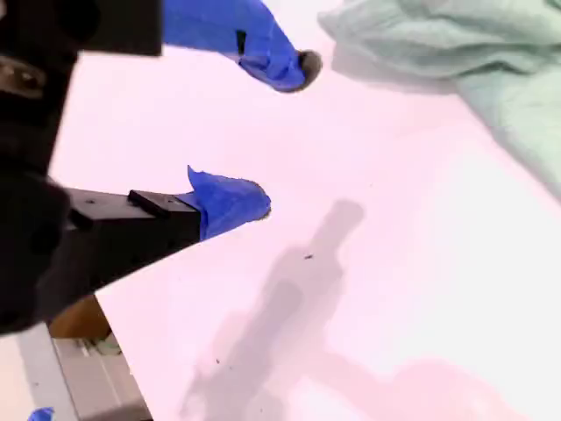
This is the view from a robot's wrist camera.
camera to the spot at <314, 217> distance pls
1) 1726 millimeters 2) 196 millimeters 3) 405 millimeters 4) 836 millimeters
2
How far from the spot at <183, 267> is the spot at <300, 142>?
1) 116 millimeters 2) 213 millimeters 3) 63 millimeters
1
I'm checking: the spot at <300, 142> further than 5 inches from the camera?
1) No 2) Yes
2
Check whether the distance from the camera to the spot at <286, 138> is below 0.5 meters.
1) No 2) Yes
2
